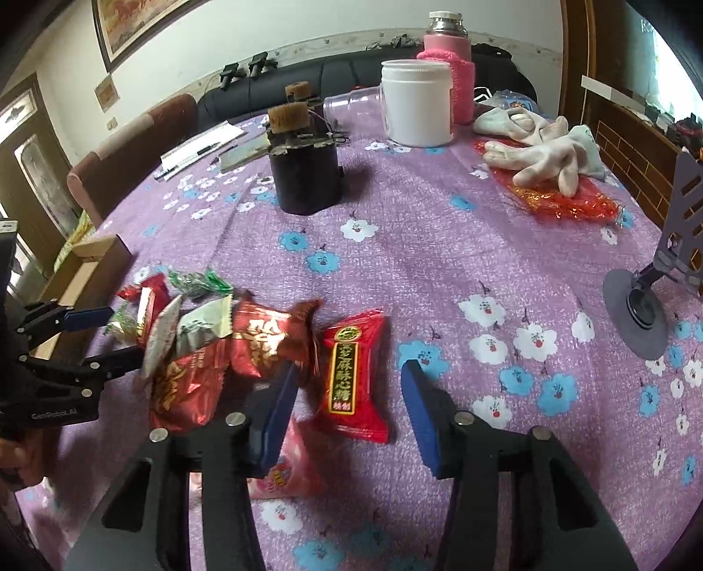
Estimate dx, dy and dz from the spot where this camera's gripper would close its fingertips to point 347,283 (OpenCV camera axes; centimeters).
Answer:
(-0.3, -4.4, 4.0)

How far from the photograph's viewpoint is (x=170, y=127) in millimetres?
1106

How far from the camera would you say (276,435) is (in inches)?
2.86

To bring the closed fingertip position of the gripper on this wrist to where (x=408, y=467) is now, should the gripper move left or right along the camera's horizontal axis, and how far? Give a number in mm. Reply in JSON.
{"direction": "right", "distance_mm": 25}

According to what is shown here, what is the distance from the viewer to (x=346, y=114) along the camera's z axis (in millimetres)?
288

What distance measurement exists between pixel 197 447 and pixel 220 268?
0.533 ft

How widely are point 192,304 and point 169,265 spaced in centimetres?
7.2

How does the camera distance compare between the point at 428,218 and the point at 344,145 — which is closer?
the point at 428,218

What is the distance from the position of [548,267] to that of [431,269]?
0.080 metres

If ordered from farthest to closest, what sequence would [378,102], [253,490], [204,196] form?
1. [204,196]
2. [378,102]
3. [253,490]

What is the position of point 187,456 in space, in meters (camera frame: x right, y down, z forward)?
(-0.046, 0.046, 0.056)

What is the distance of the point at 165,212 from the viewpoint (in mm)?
295

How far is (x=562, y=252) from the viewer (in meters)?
0.152

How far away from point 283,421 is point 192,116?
1945 mm

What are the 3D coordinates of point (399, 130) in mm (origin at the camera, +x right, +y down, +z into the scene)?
(58, -193, 270)

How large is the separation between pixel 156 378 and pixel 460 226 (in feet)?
0.718

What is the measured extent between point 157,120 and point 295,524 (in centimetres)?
180.1

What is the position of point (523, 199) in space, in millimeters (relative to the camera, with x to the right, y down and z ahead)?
(139, -77, 175)

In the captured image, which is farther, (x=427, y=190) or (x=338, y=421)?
(x=427, y=190)

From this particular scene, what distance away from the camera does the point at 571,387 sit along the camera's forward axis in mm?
101

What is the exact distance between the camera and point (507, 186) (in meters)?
0.194

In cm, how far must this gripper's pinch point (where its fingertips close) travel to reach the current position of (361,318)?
2.8

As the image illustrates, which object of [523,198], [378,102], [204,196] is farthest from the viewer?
[204,196]

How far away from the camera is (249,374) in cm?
12.7

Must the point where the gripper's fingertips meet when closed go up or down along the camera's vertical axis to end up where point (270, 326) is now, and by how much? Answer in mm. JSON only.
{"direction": "up", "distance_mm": 21}

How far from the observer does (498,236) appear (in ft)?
0.491

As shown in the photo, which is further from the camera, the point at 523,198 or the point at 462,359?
the point at 523,198
